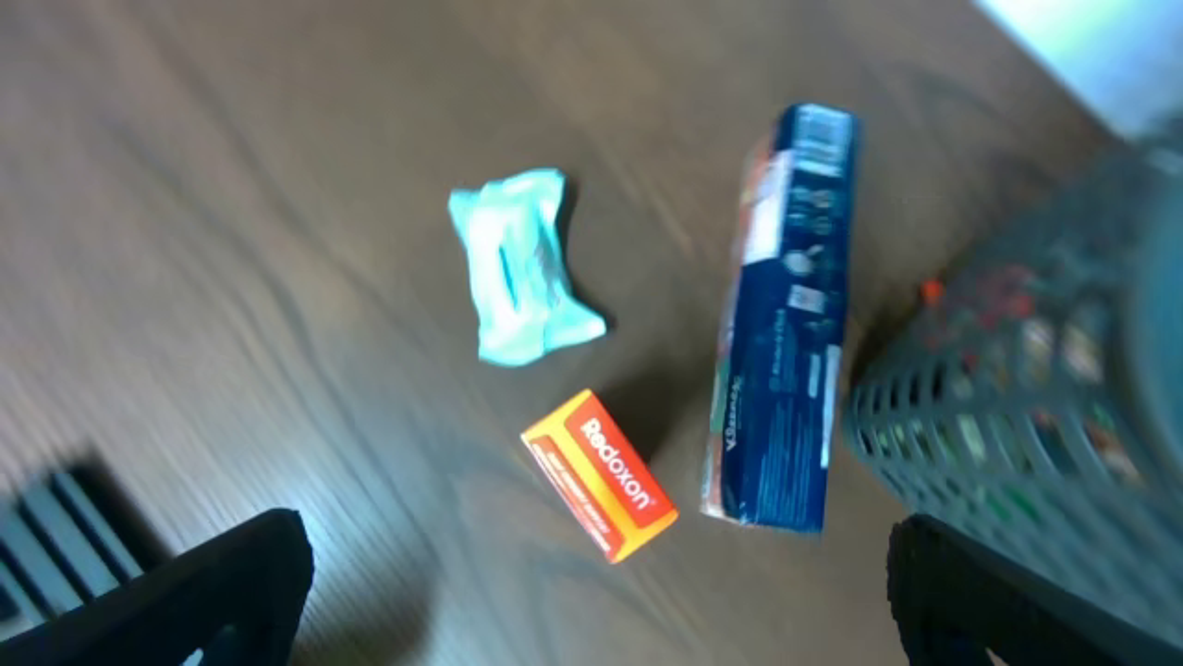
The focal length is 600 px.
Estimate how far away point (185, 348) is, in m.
0.39
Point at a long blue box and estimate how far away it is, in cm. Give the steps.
Position in the image: (786, 324)
Edges: (760, 526), (807, 103)
Apparent span = √((807 − 760)² + (526 − 103)²) = 426 px
Real span ≈ 26.2 cm
Distance from the camera = focal length × real span / apparent span = 600 × 26.2 / 426 = 36.9 cm
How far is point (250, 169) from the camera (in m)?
0.42
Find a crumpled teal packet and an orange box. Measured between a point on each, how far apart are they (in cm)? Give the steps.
Crumpled teal packet: at (524, 269), depth ≈ 38.1 cm
Orange box: at (601, 476), depth ≈ 25.9 cm
Difference across the image ≈ 11.3 cm
Depth difference = 38.1 − 25.9 = 12.2 cm
Straight-line distance = √(difference across the image² + depth difference²) = √(11.3² + 12.2²) = 16.6 cm
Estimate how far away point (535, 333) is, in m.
0.38
